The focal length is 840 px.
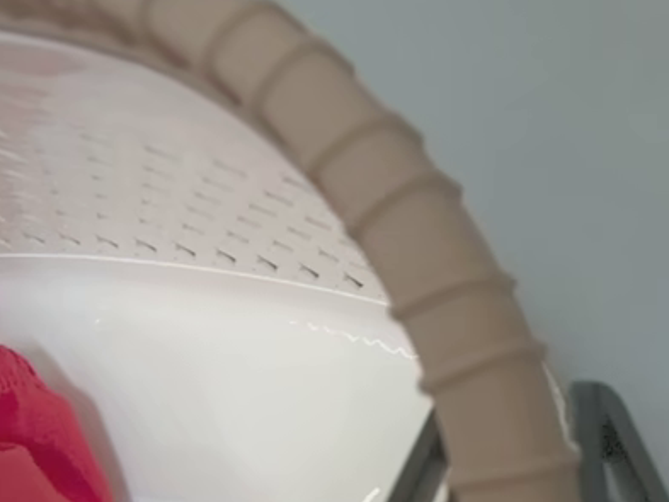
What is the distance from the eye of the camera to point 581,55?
0.228 meters

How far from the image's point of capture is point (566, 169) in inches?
8.70

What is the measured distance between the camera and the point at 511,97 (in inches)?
9.10

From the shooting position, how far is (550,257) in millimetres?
217

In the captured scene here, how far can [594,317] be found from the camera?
21.0 cm

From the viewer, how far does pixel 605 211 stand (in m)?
0.215

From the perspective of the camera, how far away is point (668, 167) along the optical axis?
212 mm

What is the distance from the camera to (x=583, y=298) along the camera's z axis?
0.212 m

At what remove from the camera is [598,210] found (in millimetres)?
215
